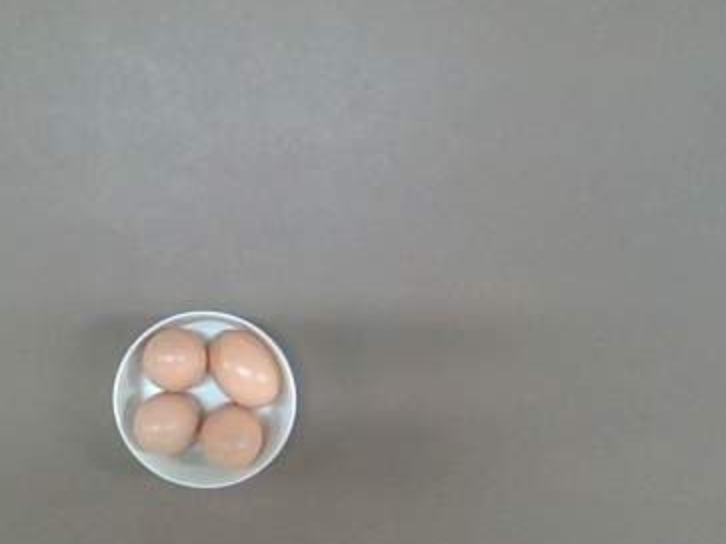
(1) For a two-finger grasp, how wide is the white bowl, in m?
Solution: 0.120 meters
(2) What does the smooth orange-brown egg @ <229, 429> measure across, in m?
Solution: 0.041 meters
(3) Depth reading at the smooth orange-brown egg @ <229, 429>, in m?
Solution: 0.509 meters
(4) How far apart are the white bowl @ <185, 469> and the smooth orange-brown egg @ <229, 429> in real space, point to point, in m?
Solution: 0.042 meters
